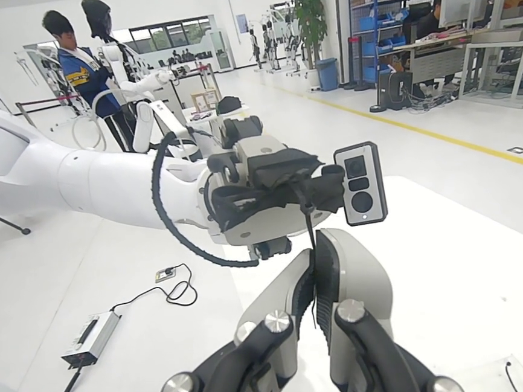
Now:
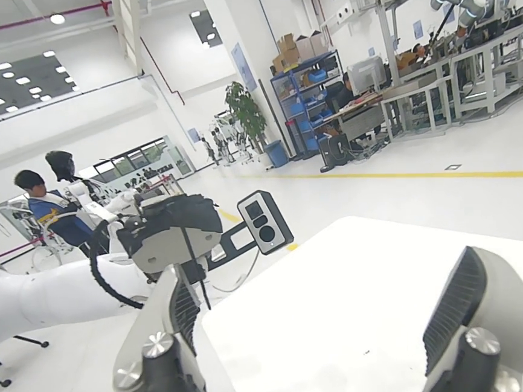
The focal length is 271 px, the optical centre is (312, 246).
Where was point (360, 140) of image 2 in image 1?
[424, 86]
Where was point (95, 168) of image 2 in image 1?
[131, 32]
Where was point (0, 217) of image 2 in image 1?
[29, 60]
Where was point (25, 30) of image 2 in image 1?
out of view
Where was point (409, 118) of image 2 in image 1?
[490, 76]
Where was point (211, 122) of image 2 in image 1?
[265, 12]
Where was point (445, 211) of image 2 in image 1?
[490, 196]
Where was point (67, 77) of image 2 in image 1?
out of view
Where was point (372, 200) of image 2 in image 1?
[415, 161]
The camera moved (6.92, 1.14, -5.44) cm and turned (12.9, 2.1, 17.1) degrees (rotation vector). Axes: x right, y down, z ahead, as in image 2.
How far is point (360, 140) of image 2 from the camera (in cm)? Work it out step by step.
In image 1: (424, 86)
Lens distortion: small
With the camera's turn undone = (424, 86) rotated by (-12.9, -2.1, -17.1) degrees = (364, 140)
Disparity in x = 364 − 360 = 4 px, too small to triangulate
Depth by eye ≈ 418.6 cm
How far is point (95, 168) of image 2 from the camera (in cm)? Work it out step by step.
In image 1: (131, 32)
Lens distortion: small
With the camera's turn undone = (131, 32) rotated by (-12.9, -2.1, -17.1) degrees = (96, 168)
Disparity in x = 96 − 95 = 1 px, too small to triangulate
Depth by eye ≈ 565.5 cm
